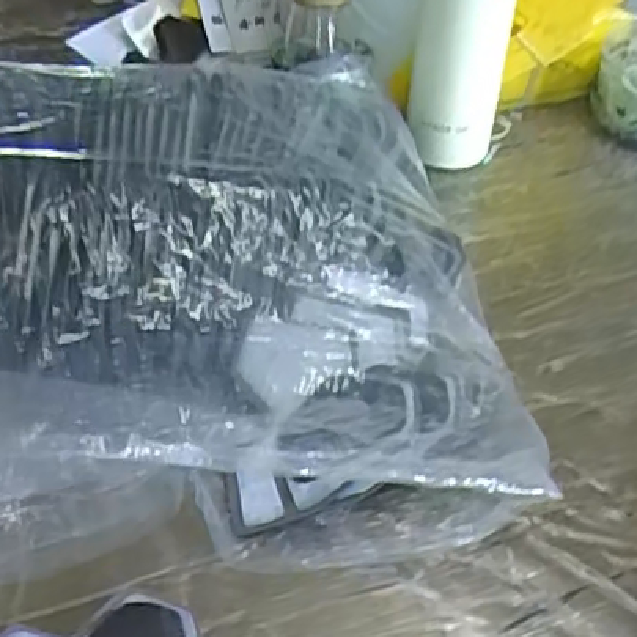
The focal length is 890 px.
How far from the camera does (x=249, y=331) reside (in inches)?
18.50

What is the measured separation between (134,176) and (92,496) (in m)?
0.180

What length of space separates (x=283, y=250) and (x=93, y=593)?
0.210 meters

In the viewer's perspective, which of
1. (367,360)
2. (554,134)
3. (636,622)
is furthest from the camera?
(554,134)

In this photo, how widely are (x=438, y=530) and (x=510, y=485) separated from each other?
0.226ft

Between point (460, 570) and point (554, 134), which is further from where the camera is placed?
point (554, 134)

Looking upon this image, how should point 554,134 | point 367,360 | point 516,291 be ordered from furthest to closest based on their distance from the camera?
point 554,134 > point 516,291 > point 367,360

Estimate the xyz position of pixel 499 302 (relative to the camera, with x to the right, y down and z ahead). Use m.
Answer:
(0.121, -0.009, 0.593)

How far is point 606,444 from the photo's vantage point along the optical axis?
48.5 centimetres

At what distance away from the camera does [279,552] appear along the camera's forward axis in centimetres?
42.0

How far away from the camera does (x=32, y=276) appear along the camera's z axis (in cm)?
44.5

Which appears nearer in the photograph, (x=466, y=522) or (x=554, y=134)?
(x=466, y=522)

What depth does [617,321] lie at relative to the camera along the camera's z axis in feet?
1.863

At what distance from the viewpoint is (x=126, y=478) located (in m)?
0.445

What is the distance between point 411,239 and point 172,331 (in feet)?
0.524

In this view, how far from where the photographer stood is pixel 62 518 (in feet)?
1.402

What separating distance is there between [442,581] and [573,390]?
0.164 meters

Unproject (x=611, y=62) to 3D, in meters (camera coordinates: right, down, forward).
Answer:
(0.246, -0.212, 0.764)

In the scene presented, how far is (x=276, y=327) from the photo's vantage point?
18.69 inches

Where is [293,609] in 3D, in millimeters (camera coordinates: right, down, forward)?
(-11, 136, 400)

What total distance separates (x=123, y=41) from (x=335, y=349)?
464 millimetres

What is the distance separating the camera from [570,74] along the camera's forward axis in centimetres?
79.3

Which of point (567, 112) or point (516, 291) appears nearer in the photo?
point (516, 291)
